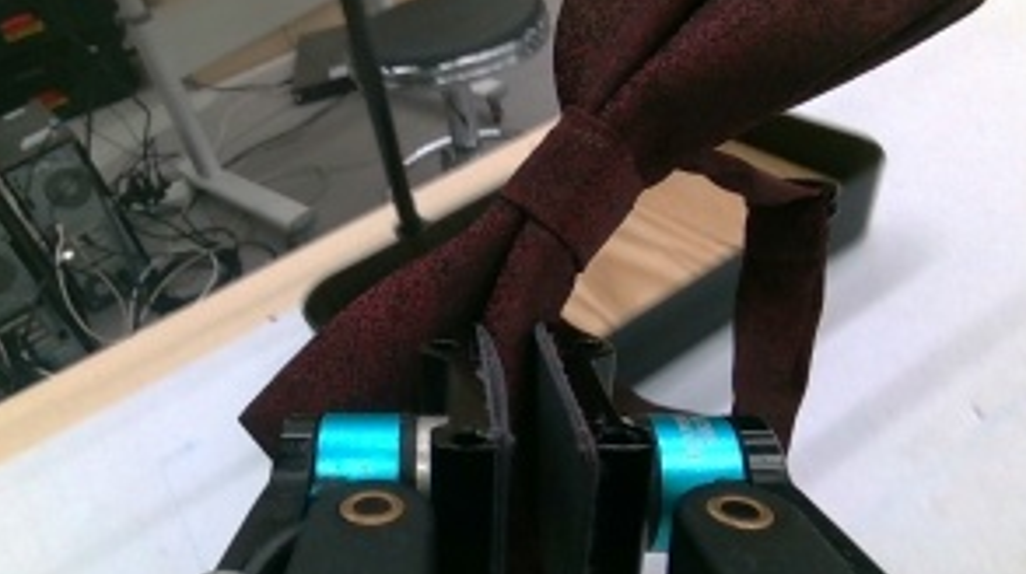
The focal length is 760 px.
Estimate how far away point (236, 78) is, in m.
2.426
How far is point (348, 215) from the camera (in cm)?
165.8
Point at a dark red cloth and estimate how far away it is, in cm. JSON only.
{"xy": [719, 26], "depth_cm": 8.6}
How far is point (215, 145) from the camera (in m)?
2.091
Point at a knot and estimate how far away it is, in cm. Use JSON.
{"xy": [576, 187], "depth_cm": 9.0}
